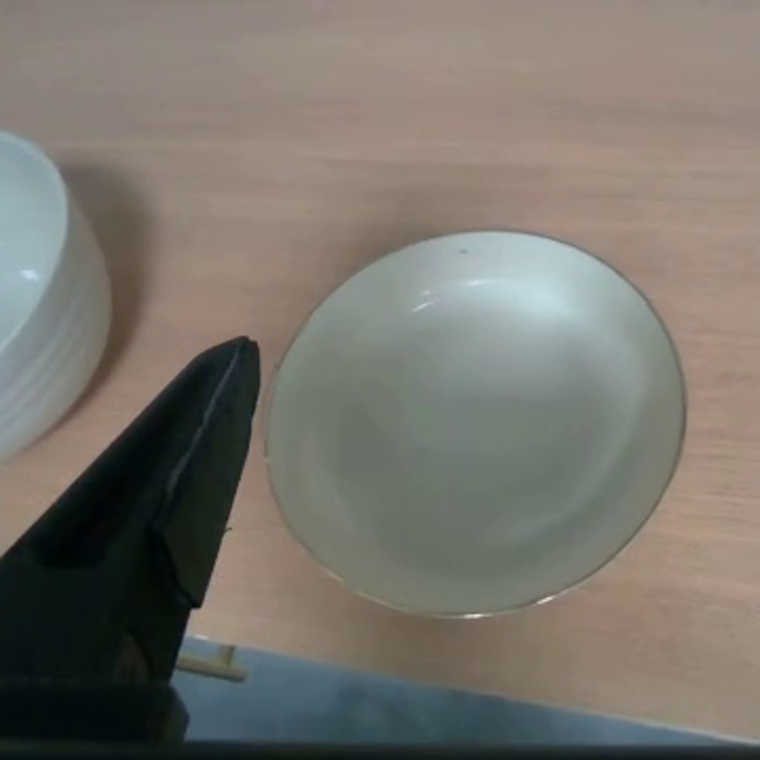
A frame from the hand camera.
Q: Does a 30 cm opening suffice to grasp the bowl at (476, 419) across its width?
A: Yes.
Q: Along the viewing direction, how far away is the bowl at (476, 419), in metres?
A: About 0.242 m.
